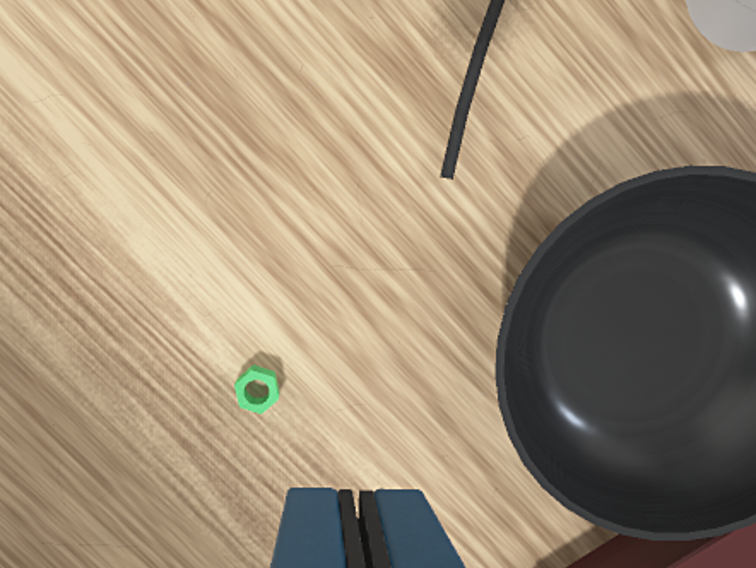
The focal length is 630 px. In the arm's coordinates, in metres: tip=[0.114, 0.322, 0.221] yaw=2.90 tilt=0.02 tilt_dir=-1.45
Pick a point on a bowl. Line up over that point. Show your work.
Bowl: pixel (683, 353)
Where the gripper would land: (323, 330)
Offset right in the picture ≈ 0.145 m
Offset up in the picture ≈ -0.004 m
Picture right, in the arm's axes = (cos(yaw), sin(yaw)) = (cos(2.90), sin(2.90)) = (-0.971, 0.239)
Picture up, in the arm's axes = (-sin(yaw), cos(yaw)) = (-0.239, -0.971)
Move = offset right * picture right + offset up * picture up = 0.145 * (-0.971, 0.239) + (-0.004) * (-0.239, -0.971) = (-0.140, 0.039) m
New position = tip + move = (0.114, 0.322) + (-0.140, 0.039) = (-0.026, 0.361) m
Distance to move = sqrt((-0.140)^2 + 0.039^2) = 0.145 m
Lined up before moving (within 0.02 m)? 0.145 >= 0.02, so no
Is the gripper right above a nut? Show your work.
Nut: pixel (257, 402)
Where the gripper would land: (323, 330)
Offset right in the picture ≈ -0.026 m
Offset up in the picture ≈ -0.029 m
Picture right, in the arm's axes = (cos(yaw), sin(yaw)) = (cos(2.90), sin(2.90)) = (-0.971, 0.239)
Picture up, in the arm's axes = (-sin(yaw), cos(yaw)) = (-0.239, -0.971)
Move = offset right * picture right + offset up * picture up = -0.026 * (-0.971, 0.239) + (-0.029) * (-0.239, -0.971) = (0.032, 0.022) m
New position = tip + move = (0.114, 0.322) + (0.032, 0.022) = (0.146, 0.344) m
Distance to move = sqrt(0.032^2 + 0.022^2) = 0.039 m
Lined up (within 0.02 m)? 0.039 >= 0.02, so no
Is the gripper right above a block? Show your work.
Block: pixel (746, 553)
Where the gripper would land: (323, 330)
Offset right in the picture ≈ 0.161 m
Offset up in the picture ≈ -0.075 m
Picture right, in the arm's axes = (cos(yaw), sin(yaw)) = (cos(2.90), sin(2.90)) = (-0.971, 0.239)
Picture up, in the arm's axes = (-sin(yaw), cos(yaw)) = (-0.239, -0.971)
Move = offset right * picture right + offset up * picture up = 0.161 * (-0.971, 0.239) + (-0.075) * (-0.239, -0.971) = (-0.138, 0.111) m
New position = tip + move = (0.114, 0.322) + (-0.138, 0.111) = (-0.024, 0.433) m
Distance to move = sqrt((-0.138)^2 + 0.111^2) = 0.177 m
Lined up (within 0.02 m)? 0.177 >= 0.02, so no
